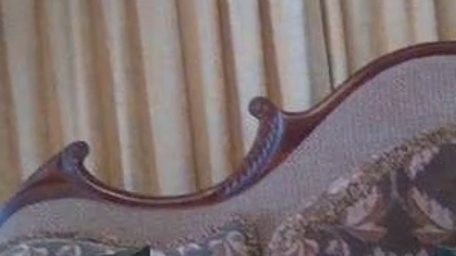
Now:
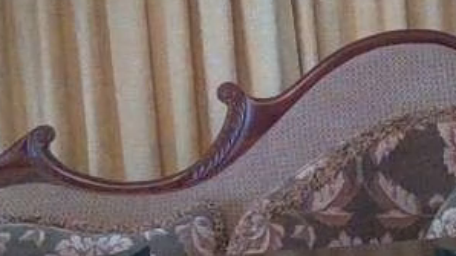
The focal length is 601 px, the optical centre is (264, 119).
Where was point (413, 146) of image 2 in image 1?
[448, 160]
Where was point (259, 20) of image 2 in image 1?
[289, 33]
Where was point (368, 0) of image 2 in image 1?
[398, 12]
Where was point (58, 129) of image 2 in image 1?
[93, 144]
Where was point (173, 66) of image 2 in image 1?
[204, 80]
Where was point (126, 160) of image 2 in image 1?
[160, 175]
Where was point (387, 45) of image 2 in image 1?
[420, 57]
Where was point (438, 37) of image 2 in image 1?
out of view
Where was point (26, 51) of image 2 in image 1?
[60, 67]
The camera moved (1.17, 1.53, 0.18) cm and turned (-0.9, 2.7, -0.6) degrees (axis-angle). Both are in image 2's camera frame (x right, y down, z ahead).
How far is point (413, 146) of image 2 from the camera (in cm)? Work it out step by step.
Match in image 1: (448, 160)
Lens distortion: small
Corrected for the turn = (448, 160) rotated by (0.9, -2.7, 0.6) degrees = (417, 152)
Disparity in y = 152 - 146 = 6 px, too small to triangulate
Depth by eye: about 143.7 cm
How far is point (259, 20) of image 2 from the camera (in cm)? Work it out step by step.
Match in image 1: (289, 33)
Lens distortion: small
Corrected for the turn = (289, 33) rotated by (0.9, -2.7, 0.6) degrees = (262, 24)
Disparity in y = 24 - 20 = 4 px, too small to triangulate
Depth by eye: about 219.2 cm
